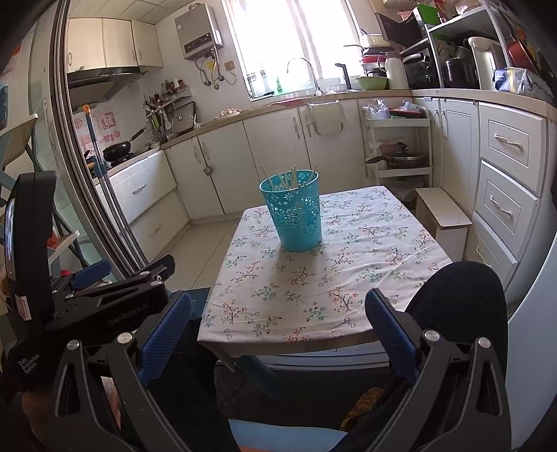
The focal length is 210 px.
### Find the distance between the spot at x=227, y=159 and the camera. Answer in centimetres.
142.2

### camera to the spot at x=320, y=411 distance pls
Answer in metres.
0.484

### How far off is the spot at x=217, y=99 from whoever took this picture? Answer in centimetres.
164.9

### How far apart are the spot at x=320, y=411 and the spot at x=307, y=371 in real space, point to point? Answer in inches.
6.2

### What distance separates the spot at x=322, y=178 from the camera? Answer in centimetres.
137.9

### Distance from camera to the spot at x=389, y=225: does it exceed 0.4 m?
yes

